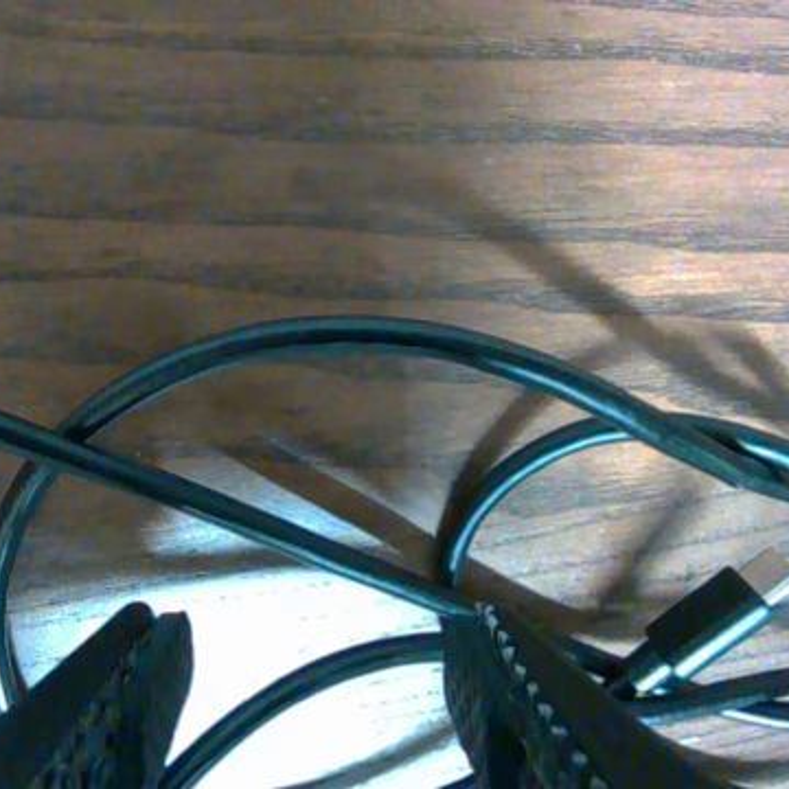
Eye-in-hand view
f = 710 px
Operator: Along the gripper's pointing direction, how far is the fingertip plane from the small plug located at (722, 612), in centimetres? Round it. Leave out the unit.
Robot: 2
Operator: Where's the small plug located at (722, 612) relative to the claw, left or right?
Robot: right
